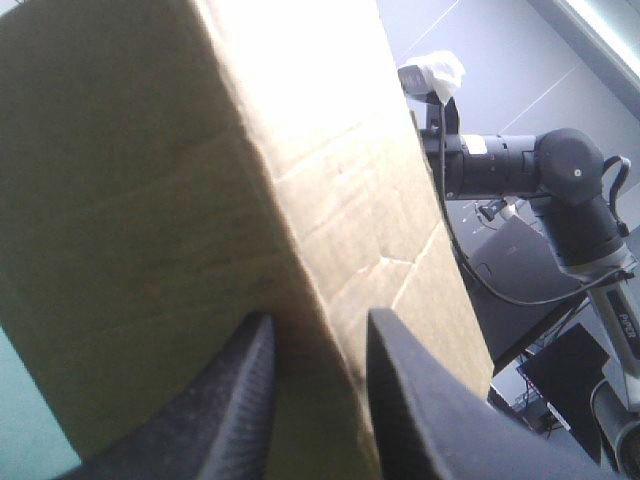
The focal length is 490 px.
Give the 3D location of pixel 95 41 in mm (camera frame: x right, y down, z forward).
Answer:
(-46, -36, 104)

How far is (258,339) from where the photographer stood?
10.0 cm

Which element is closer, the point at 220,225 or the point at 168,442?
the point at 168,442

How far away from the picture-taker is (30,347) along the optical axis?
13.6 centimetres

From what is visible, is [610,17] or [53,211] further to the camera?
[610,17]

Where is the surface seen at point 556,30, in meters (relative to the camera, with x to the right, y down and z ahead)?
(1.273, -0.980, 2.649)

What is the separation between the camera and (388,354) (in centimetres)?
9.3

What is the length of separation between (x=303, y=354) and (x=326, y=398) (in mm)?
12

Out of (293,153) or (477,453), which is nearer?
(477,453)

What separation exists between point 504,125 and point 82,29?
9.384ft

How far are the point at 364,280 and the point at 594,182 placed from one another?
1.241ft

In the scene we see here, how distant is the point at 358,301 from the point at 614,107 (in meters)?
3.067

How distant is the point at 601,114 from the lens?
2.693 m

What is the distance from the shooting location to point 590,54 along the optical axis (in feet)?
8.691

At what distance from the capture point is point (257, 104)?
0.108 m

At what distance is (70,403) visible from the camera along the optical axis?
5.49 inches

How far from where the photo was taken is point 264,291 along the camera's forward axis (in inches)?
4.43

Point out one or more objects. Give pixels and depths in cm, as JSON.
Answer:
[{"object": "board", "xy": [151, 200], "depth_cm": 11.3}]
